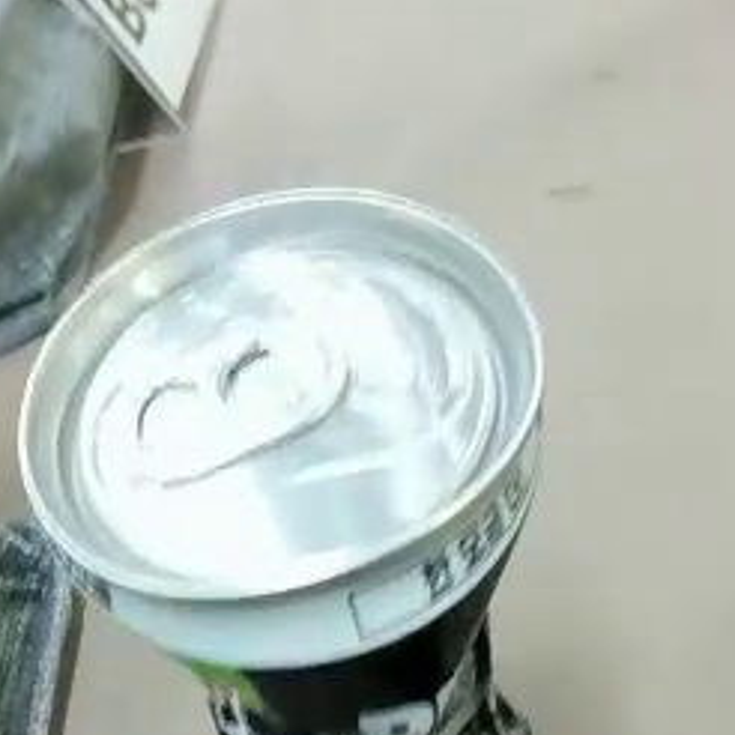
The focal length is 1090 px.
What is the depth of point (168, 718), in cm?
23.8
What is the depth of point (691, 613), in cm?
22.3
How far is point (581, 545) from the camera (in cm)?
23.9
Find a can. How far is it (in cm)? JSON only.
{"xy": [279, 440], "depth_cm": 10.5}
